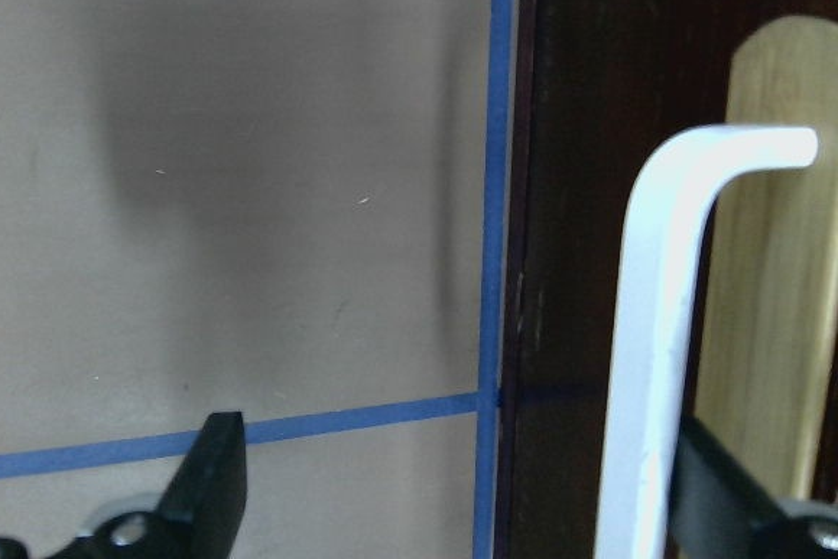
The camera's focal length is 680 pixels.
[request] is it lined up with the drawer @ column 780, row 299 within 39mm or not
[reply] no
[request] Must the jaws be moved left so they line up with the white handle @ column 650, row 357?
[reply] no
